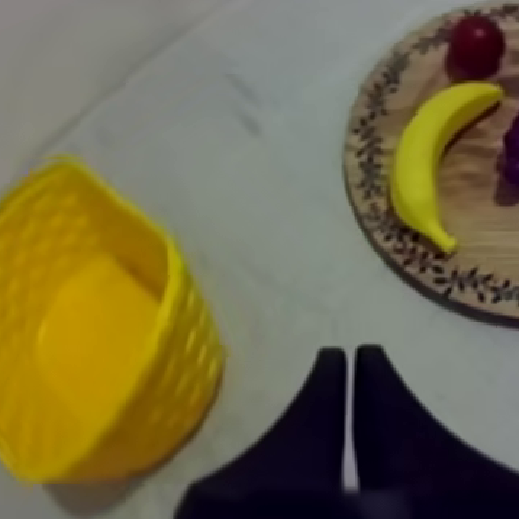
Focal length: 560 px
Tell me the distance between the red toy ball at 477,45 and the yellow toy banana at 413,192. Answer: About 15.5 centimeters.
